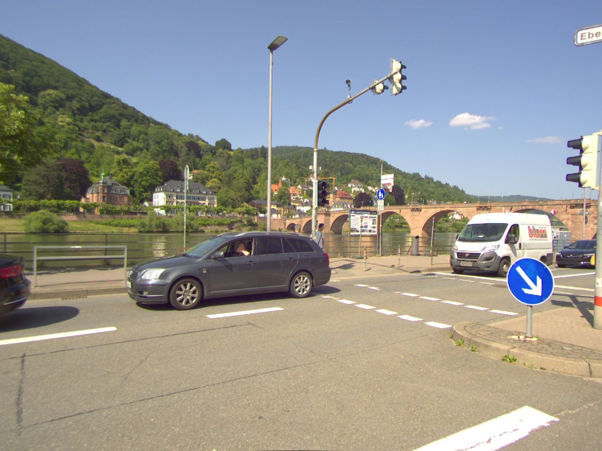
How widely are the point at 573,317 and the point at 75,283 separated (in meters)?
10.5

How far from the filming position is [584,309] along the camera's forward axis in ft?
23.8

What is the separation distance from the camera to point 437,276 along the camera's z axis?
1227cm

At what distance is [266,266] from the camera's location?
8.14 metres

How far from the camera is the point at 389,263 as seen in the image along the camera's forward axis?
15725 millimetres

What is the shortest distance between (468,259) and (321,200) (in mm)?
6122

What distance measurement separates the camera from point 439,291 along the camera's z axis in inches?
365

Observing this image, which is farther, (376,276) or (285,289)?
(376,276)

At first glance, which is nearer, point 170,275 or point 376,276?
point 170,275

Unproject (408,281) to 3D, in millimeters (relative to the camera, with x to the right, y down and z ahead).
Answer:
(3250, 1627, 11154)

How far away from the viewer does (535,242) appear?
15332 mm

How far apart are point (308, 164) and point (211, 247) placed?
6.37 meters

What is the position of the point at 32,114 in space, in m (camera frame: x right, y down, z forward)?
(-7.51, -2.98, 10.36)

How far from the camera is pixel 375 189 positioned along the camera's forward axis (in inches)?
796

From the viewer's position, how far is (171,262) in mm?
7059

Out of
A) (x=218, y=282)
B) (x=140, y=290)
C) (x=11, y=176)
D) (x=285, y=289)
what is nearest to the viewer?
(x=140, y=290)

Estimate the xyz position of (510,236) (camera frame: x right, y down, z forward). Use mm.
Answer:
(7855, 387, 13898)

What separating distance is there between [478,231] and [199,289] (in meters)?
12.8

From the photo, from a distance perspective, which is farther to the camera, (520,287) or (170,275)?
(170,275)

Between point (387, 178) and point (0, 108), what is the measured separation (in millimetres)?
15962

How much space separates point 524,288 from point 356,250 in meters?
13.7

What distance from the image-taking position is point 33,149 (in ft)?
35.9

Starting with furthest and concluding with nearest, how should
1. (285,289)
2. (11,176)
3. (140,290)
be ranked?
(11,176)
(285,289)
(140,290)
